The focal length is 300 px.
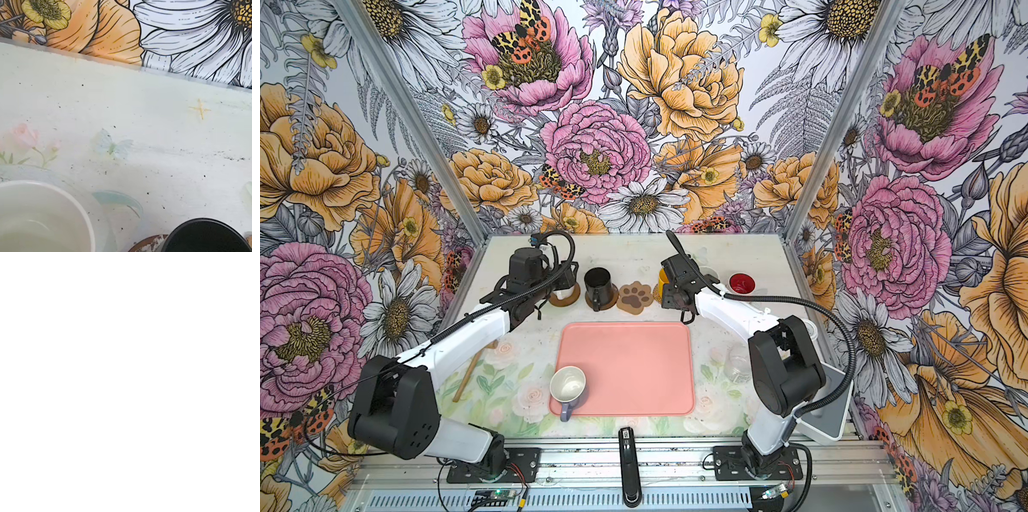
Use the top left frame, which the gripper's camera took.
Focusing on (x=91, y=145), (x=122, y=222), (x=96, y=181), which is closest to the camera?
(x=122, y=222)

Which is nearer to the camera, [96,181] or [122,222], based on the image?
[122,222]

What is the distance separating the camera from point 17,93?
14.87 inches

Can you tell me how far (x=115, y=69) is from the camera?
43.5 cm

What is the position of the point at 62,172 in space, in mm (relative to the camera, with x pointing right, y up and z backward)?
(-64, -48, -330)

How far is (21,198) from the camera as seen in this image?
0.201 metres

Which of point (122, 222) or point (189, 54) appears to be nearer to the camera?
point (122, 222)

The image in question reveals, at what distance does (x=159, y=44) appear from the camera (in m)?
0.447

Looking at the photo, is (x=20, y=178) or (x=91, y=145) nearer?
(x=20, y=178)

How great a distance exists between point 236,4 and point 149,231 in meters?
0.296

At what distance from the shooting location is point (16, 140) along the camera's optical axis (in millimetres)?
342

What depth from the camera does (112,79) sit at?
1.388 feet

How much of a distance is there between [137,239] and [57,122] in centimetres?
15.5

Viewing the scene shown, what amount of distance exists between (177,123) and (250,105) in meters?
0.142

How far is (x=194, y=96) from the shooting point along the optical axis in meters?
0.440

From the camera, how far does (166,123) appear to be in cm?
39.9

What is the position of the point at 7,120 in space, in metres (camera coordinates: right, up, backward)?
(-0.123, 0.003, -0.354)

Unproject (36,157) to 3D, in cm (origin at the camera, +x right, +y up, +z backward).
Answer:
(-9.0, -3.3, -33.5)

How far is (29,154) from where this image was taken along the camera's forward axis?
336 millimetres

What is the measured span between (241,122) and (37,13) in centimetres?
31.2

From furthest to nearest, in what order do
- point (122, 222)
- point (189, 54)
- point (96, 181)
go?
point (189, 54) → point (96, 181) → point (122, 222)

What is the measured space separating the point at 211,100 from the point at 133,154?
0.528 feet

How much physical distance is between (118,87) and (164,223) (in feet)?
0.604
